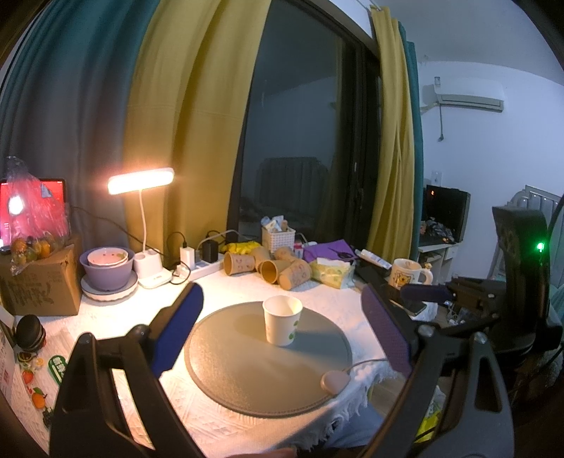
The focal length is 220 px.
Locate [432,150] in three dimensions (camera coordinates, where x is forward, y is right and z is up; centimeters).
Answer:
(180.3, 163.7, 83.9)

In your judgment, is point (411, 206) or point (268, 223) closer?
point (268, 223)

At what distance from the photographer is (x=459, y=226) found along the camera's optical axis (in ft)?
4.536

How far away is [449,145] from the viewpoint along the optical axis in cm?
164.3

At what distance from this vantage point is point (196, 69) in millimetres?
486

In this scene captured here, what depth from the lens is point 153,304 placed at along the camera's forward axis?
0.430 meters

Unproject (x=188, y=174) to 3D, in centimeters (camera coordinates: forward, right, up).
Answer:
(57.7, -26.9, 15.7)

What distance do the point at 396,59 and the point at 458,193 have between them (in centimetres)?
121.9

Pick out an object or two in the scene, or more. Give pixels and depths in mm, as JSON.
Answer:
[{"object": "white paper cup", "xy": [282, 320], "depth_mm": 341}, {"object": "round grey mat", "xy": [247, 366], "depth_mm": 305}]

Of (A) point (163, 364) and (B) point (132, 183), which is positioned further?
(B) point (132, 183)

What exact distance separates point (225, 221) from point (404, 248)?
1.070m

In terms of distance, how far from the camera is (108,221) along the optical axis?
463 millimetres

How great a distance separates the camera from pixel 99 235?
1.510 ft

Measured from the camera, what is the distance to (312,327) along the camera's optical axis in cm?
42.8

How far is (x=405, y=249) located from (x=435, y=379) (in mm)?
1348

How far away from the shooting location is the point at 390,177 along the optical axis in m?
1.160

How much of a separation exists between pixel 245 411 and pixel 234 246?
0.552 m

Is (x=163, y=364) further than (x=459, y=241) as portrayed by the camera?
No
